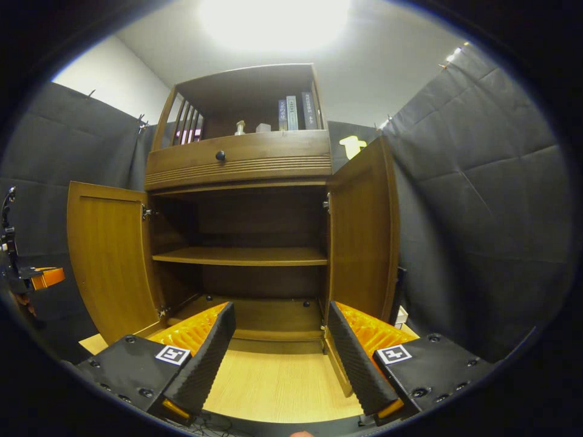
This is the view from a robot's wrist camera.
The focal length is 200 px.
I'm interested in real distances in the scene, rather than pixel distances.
The distance of point 297,94 from point 429,130 is about 69 cm.
Relative to the camera, point 297,94 sits at a depth of 68 cm.
Point 320,135 and point 428,314 differ in depth, and the closer of them is point 320,135.
From the lens, point 429,130 is about 72 cm away.
With point 125,278 set to zero depth, point 192,218 sits at 38 cm.
Measured from the camera, point 287,215 is 80 cm away.
A straight line from point 287,215 to point 320,135 would be 41 cm long.
